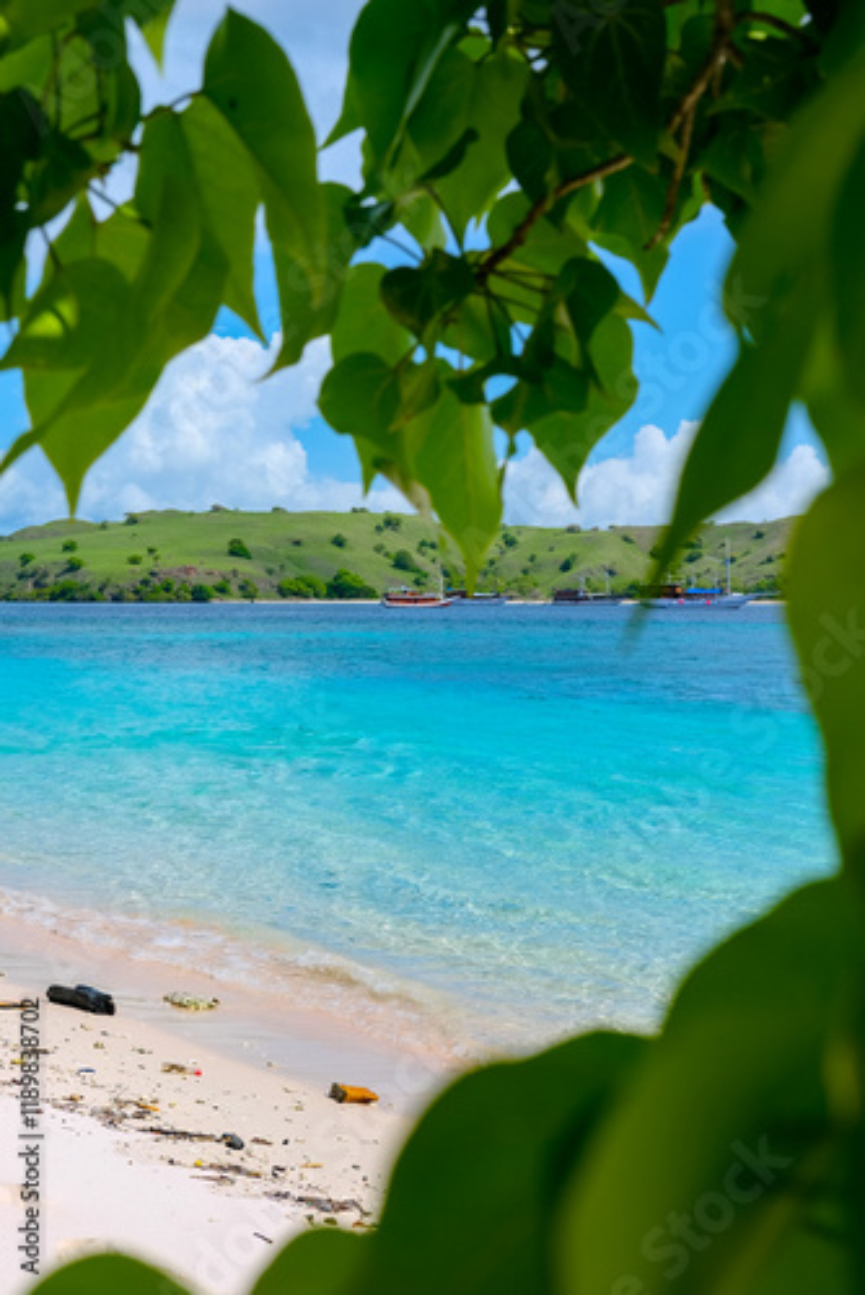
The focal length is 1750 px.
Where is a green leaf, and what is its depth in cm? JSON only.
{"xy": [278, 169], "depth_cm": 60.3}
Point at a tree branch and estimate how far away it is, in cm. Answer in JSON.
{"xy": [545, 208], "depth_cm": 73.1}
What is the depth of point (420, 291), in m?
0.755
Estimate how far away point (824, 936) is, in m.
0.378
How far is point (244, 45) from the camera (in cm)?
59.6
